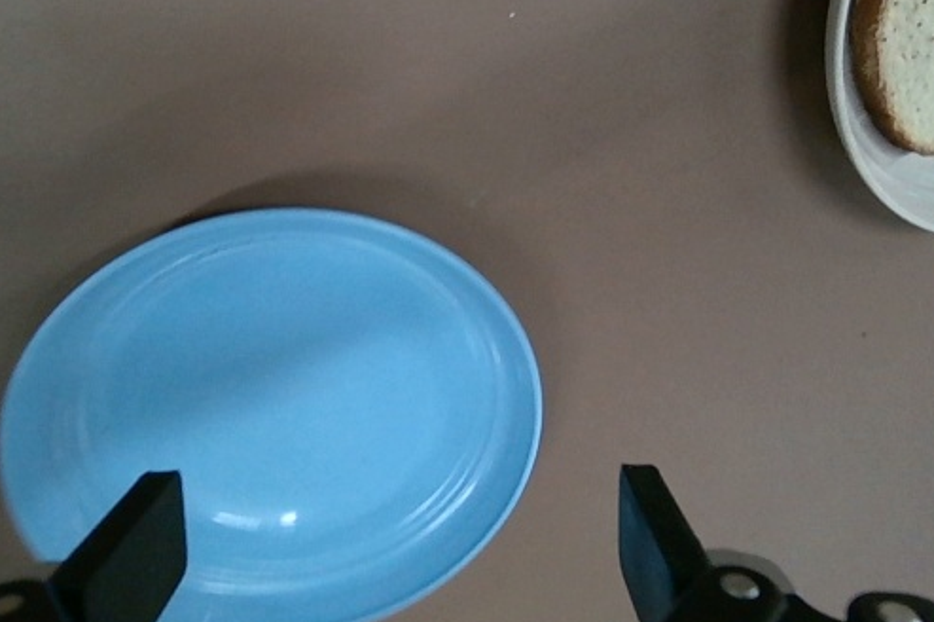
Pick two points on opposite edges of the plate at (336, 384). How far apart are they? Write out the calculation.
True span ~ 19.9 cm
Edge pixels: (0, 426), (538, 426)
Span in pixels = 538 - 0 = 538 px
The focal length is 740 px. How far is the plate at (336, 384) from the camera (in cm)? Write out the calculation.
Depth = focal length * true span / span in pixels = 740 * 19.9 / 538 = 27.4 cm
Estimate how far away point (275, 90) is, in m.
0.255
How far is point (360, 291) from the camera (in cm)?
27.8
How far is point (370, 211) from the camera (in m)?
0.279
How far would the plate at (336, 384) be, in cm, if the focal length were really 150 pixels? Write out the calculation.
Depth = focal length * true span / span in pixels = 150 * 19.9 / 538 = 5.5 cm
